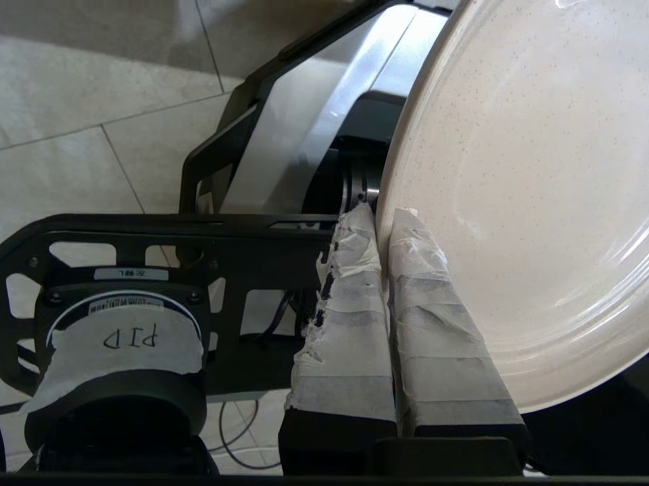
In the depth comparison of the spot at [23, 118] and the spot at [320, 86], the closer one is the spot at [320, 86].
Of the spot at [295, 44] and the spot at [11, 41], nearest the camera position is the spot at [295, 44].
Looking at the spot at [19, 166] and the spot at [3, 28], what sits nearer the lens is the spot at [3, 28].
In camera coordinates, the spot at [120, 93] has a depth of 64 cm.
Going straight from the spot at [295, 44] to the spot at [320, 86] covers 5 cm.
